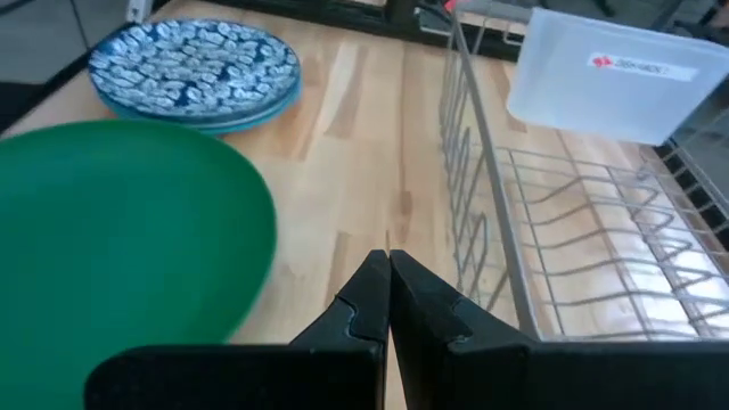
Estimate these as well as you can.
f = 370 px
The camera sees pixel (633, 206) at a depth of 0.40 m.
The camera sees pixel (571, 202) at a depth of 0.40 m.
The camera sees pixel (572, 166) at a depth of 0.44 m.
